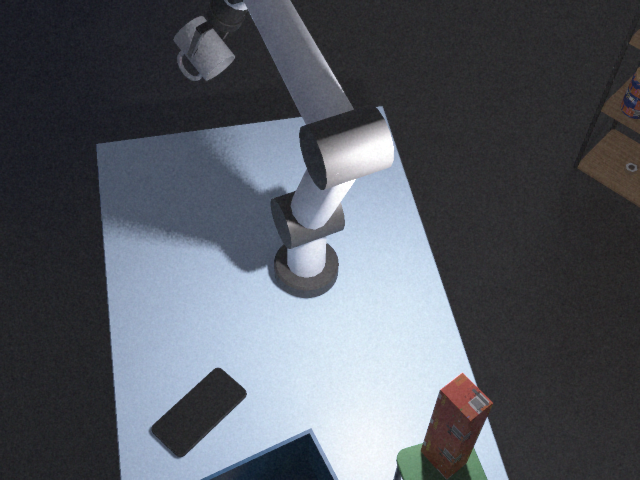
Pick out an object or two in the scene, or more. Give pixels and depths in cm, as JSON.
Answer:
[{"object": "box", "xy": [455, 425], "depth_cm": 99.1}, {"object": "phone", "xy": [198, 412], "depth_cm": 144.6}]

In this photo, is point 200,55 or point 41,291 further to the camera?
point 41,291

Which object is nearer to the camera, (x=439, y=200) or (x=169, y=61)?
(x=439, y=200)

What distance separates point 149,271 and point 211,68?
1.451 feet

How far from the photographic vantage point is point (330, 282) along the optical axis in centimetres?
157.9

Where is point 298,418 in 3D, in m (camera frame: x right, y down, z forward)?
(-0.036, 0.302, 1.453)

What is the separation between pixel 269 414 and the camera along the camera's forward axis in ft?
4.775

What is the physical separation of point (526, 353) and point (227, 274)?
3.200ft

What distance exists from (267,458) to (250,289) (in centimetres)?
37.9

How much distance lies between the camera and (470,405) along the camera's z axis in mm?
964

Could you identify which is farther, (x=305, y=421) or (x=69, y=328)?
(x=69, y=328)

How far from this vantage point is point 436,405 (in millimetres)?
1005

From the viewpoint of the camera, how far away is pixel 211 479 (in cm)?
126.9

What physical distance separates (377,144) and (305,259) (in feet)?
1.419

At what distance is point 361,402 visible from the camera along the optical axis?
1.472 metres

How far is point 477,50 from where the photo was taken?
2.906m

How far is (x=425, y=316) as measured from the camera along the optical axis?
1.574 metres

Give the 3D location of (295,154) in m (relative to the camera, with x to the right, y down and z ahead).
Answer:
(-0.051, -0.179, 1.793)
